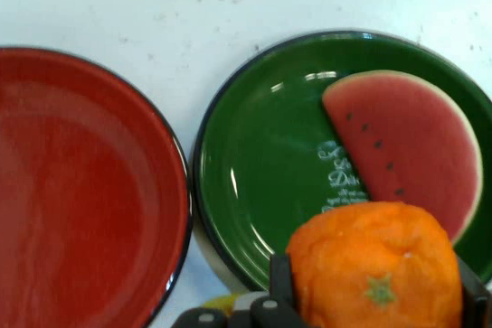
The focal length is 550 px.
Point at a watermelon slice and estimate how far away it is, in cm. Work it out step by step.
Position in the image: (409, 139)
Opposite edges: (374, 71), (459, 236)
Size in pixels = √((459 − 374)² + (236 − 71)²) = 186 px
Physical size ≈ 12.9 cm
Depth = focal length × physical size / size in pixels = 550 × 12.9 / 186 = 38.1 cm
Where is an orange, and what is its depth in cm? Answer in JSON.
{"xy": [374, 266], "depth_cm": 15.5}
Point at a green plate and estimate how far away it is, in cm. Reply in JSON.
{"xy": [272, 166], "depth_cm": 39.6}
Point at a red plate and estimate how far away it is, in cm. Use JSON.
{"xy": [83, 199], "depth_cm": 37.8}
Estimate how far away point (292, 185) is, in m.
0.392
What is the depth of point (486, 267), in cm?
35.6
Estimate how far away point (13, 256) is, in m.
0.362
